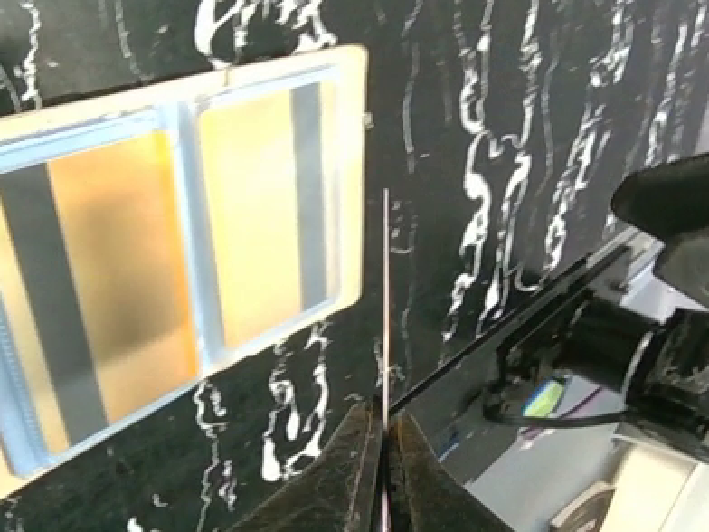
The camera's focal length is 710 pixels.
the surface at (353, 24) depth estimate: 25.5 centimeters
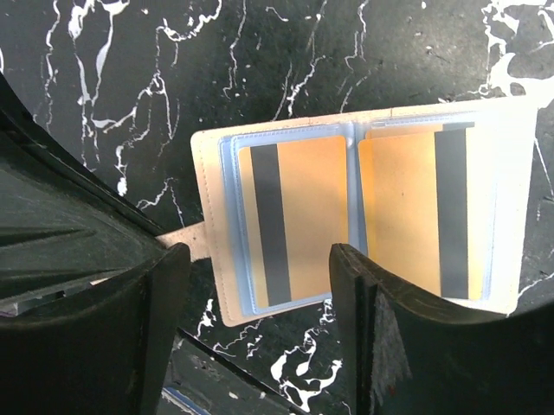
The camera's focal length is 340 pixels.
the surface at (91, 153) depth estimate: 25.0 centimeters
